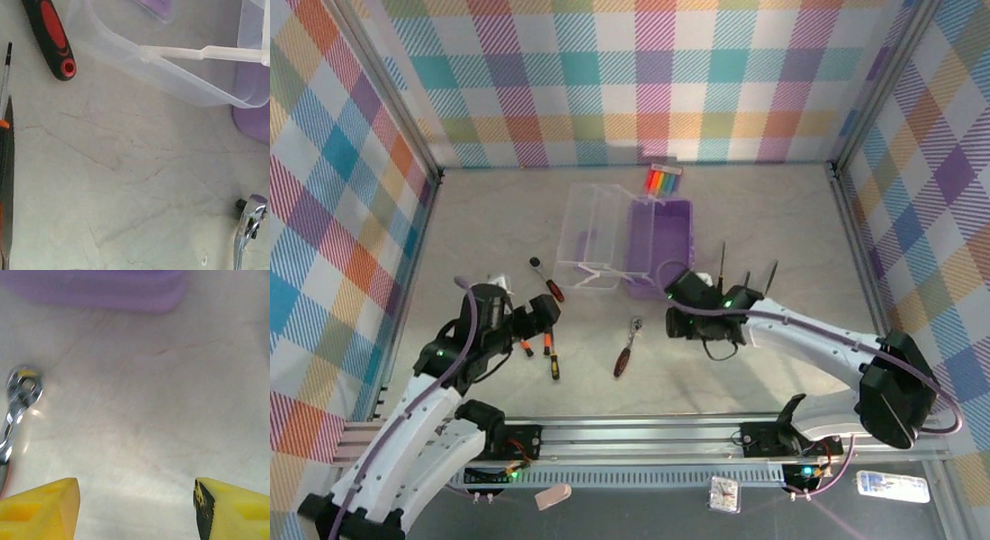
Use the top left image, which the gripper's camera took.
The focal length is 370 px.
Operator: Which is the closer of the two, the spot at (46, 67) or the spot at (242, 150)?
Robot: the spot at (46, 67)
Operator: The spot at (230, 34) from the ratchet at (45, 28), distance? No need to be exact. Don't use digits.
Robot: nineteen centimetres
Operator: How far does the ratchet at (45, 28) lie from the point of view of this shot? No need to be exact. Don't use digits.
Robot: twenty-two centimetres
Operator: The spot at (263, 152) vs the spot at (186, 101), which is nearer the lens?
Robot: the spot at (186, 101)
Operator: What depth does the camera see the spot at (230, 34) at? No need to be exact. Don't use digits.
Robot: thirty-four centimetres
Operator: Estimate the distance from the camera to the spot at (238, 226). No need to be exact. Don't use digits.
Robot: thirty-one centimetres
